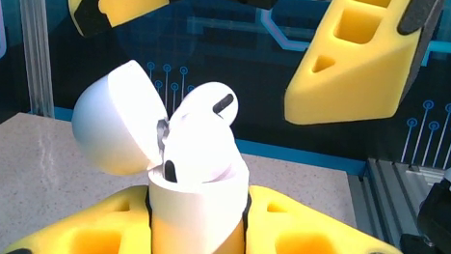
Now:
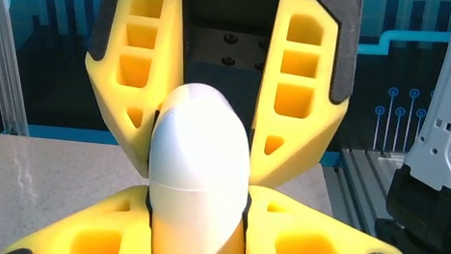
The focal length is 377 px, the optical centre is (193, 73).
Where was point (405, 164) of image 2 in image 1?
[445, 179]
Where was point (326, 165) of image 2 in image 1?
[350, 173]
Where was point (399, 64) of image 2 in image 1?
[437, 76]
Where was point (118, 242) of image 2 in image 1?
on the gripper
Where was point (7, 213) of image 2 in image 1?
[31, 192]
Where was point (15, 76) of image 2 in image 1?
[46, 58]
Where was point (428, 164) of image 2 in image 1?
out of view
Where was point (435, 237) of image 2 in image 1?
out of view
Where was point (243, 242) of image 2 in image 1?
on the gripper
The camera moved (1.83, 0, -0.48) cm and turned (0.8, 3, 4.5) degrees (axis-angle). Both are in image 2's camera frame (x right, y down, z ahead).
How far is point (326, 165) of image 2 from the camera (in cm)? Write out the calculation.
Same point in image 1: (350, 173)
Lens distortion: small
With the camera's turn undone = (350, 173) rotated by (-0.8, -3, -4.5) degrees = (335, 165)
Shift in x = 335 - 326 = 9 px, too small to triangulate
Depth ≈ 74.4 cm
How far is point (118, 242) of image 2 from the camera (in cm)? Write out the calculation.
Same point in image 1: it moves with the camera, so can't triangulate
Depth ≈ 7.0 cm
